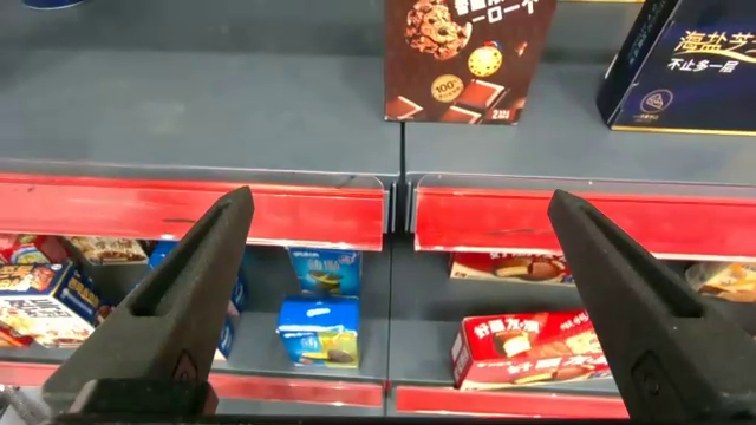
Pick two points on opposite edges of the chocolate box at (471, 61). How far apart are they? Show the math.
Real span ~ 9.1 cm
Edge pixels: (385, 61), (538, 61)
Span in pixels = 538 - 385 = 153 px
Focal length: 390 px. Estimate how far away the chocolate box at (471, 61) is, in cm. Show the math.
Depth = focal length * real span / span in pixels = 390 * 9.1 / 153 = 23.2 cm
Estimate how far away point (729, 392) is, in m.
0.06
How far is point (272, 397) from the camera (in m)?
0.60
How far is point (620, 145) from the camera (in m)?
0.25
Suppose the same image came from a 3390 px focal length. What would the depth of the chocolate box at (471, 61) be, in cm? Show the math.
Depth = focal length * real span / span in pixels = 3390 * 9.1 / 153 = 201.6 cm
